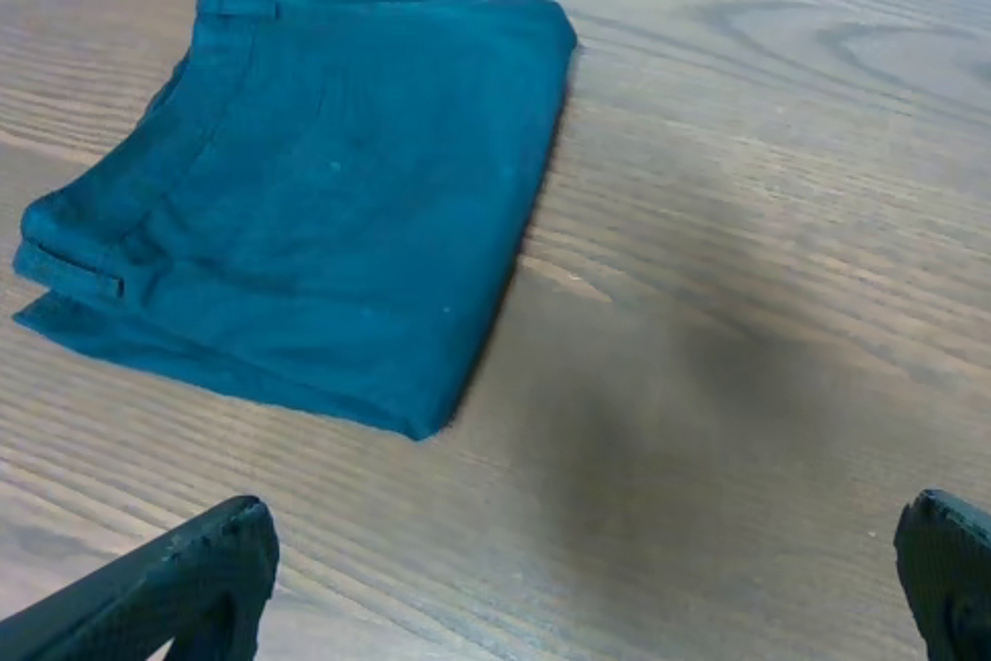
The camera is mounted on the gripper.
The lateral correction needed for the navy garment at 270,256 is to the left.
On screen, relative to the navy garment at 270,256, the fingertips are lower.
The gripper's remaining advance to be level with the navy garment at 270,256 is 9 inches.
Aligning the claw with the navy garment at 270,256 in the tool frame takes 6 inches left and 2 inches down.
